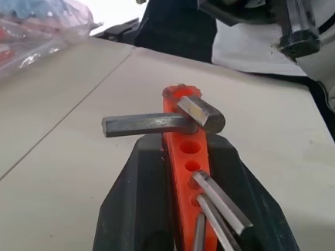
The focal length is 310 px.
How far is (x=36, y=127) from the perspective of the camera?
1.207 feet

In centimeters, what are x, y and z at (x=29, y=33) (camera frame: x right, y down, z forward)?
(-25.1, -16.8, 53.2)

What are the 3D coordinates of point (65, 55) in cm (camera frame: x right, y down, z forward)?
(-20.1, -13.8, 58.8)

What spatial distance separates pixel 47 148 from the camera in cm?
34.1

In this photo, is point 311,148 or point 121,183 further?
point 311,148

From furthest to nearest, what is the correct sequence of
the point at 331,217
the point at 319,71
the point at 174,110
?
the point at 331,217 → the point at 319,71 → the point at 174,110

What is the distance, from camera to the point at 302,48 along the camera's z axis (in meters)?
0.100

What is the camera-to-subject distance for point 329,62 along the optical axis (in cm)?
20.3

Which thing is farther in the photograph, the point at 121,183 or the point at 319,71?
the point at 319,71

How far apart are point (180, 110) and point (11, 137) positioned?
1.058 ft

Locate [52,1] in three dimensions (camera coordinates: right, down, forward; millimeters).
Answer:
(-228, -247, 579)

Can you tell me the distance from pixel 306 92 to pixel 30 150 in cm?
54.4

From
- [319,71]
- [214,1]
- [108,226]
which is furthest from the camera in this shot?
[319,71]

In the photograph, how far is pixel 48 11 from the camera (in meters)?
0.565

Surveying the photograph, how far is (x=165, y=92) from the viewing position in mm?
89

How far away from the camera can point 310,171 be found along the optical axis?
1.296ft

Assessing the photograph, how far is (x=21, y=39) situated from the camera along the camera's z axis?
47.0 centimetres

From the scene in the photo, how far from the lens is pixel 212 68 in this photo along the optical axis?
69.0cm

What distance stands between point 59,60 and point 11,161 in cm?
30.1

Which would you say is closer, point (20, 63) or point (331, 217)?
point (331, 217)

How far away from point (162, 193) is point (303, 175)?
36.4 cm

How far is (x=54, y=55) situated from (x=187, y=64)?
28.6 cm

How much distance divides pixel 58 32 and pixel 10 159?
13.49 inches
